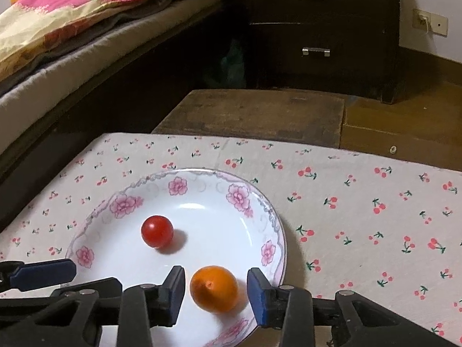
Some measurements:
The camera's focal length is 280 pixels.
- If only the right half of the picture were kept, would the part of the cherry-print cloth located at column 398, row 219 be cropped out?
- No.
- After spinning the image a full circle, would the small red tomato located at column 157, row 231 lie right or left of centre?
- Left.
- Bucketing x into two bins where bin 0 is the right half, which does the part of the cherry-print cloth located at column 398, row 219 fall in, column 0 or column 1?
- Column 0.
